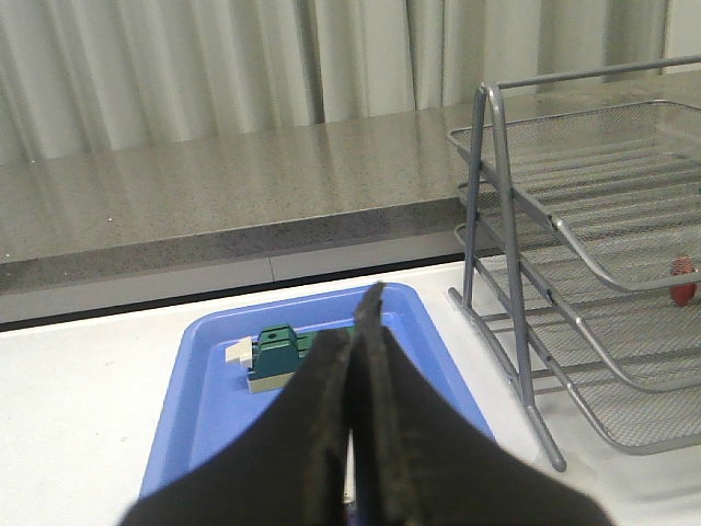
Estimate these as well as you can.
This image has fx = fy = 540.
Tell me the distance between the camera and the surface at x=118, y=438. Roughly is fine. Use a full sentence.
Seen from the camera, the surface at x=118, y=438 lies at a depth of 488 mm.
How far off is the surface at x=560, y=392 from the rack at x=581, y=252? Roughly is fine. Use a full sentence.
The Euclidean distance from the rack at x=581, y=252 to the surface at x=560, y=392 measures 191 mm.
